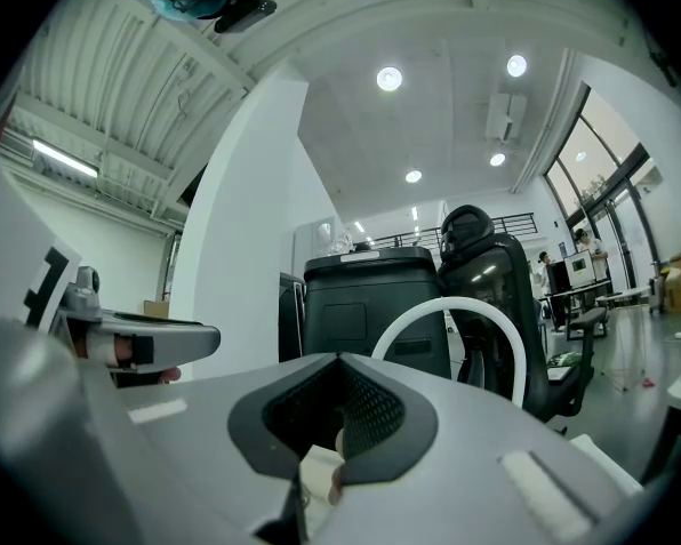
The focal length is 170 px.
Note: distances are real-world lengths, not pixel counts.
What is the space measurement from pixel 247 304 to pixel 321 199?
302.7 cm

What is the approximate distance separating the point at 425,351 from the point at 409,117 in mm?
5415

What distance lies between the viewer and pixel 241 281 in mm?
393

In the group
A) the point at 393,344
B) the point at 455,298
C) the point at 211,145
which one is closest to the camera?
the point at 455,298

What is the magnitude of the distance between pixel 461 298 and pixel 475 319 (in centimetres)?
57.5

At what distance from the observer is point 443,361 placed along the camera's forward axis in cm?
48.8

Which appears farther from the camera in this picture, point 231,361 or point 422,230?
point 422,230

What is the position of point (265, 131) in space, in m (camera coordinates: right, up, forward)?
(-0.273, 0.513, 0.502)

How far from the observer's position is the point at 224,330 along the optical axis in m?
0.33

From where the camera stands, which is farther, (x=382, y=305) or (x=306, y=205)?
(x=306, y=205)

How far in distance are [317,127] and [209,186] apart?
16.648 feet

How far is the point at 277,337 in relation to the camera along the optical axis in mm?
468

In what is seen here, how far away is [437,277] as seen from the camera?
600mm

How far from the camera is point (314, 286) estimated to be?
2.236 feet

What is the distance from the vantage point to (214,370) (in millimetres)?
286

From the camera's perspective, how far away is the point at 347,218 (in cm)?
683.4

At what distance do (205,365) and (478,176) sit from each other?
7.49 metres

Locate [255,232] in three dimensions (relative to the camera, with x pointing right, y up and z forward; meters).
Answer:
(-0.237, 0.111, 0.449)

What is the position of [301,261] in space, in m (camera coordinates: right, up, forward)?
(-0.451, 0.131, 1.955)

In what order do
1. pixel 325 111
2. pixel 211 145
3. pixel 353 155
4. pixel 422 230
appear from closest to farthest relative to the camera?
1. pixel 211 145
2. pixel 325 111
3. pixel 353 155
4. pixel 422 230

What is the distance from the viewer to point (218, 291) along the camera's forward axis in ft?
1.10

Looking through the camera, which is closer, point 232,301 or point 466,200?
point 232,301

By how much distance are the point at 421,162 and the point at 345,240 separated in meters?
5.73
